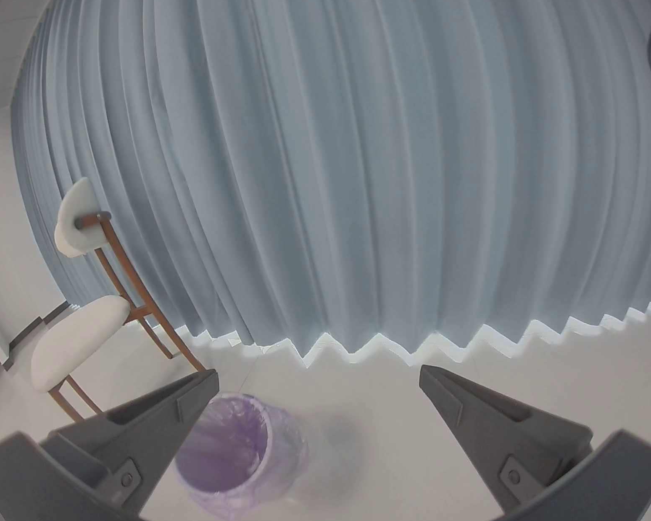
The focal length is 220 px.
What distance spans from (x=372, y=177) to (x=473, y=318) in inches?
19.63

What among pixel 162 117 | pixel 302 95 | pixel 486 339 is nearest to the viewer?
pixel 302 95

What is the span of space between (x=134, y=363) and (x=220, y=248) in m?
0.896

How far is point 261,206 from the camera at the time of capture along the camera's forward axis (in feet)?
1.805

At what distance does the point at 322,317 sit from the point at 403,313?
30.1cm

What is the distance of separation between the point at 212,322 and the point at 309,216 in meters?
0.665

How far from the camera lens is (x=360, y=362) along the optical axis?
713mm

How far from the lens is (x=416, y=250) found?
501mm

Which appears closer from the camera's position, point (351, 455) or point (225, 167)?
point (351, 455)

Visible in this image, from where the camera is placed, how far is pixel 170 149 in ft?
1.652

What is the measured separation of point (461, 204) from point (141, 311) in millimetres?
931

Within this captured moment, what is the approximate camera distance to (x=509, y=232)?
1.604 ft

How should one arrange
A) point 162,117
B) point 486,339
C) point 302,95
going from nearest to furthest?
point 302,95 < point 162,117 < point 486,339

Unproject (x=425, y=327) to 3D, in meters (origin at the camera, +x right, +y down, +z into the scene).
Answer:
(0.325, 0.214, 0.646)

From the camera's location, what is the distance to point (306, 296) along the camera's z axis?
0.730 m

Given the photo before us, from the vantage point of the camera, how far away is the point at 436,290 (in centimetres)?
62.7

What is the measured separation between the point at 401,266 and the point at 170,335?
73.7cm

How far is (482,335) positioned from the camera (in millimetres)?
665

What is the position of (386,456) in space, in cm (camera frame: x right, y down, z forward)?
(15.7, 49.0, 41.3)

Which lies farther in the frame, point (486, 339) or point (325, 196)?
point (486, 339)

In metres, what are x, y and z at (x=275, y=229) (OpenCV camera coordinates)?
(-0.140, -0.088, 0.598)

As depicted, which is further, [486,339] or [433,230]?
[486,339]

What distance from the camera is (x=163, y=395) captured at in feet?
0.182
